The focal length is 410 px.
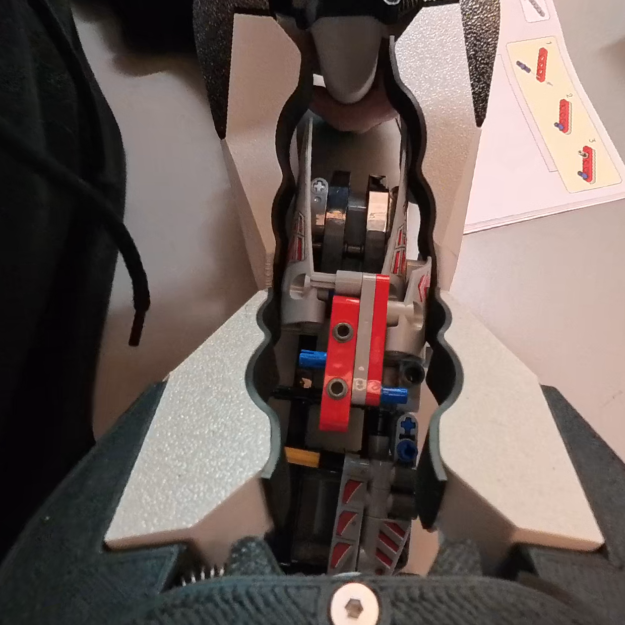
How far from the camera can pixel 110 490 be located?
0.070m

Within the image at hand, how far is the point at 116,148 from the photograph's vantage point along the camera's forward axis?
0.246 metres

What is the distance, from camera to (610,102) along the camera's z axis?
0.815 feet

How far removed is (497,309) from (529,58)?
179 mm

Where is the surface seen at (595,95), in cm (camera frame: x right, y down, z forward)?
(18.5, -14.1, 25.1)

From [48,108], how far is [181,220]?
72 mm

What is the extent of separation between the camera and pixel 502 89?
25.5 cm

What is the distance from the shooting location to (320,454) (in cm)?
13.1

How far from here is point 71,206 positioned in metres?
0.210

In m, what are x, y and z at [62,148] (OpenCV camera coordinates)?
(-0.107, -0.071, 0.193)

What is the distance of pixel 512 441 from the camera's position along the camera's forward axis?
7.2cm

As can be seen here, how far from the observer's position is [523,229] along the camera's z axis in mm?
224

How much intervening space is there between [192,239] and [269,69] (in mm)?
110

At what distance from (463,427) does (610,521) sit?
0.088 ft

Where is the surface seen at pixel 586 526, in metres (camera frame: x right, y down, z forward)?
(0.043, 0.033, 0.057)

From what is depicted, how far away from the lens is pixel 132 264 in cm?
20.3
